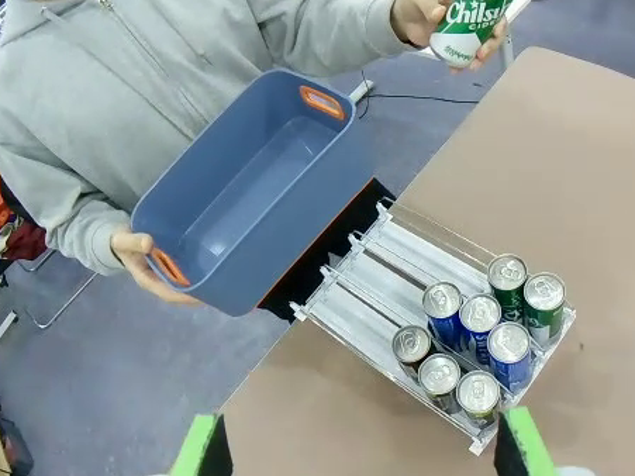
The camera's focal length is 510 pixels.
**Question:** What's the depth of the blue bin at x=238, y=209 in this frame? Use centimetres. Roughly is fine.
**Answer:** 74 cm

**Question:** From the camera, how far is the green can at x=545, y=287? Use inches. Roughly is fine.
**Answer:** 23 in

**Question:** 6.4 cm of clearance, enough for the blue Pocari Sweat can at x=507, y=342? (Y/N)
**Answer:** Y

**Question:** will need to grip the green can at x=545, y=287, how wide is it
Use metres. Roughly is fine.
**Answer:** 0.05 m

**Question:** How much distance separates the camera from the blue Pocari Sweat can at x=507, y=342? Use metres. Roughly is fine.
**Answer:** 0.58 m

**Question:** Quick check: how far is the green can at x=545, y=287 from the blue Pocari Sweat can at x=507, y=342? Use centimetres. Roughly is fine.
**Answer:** 9 cm

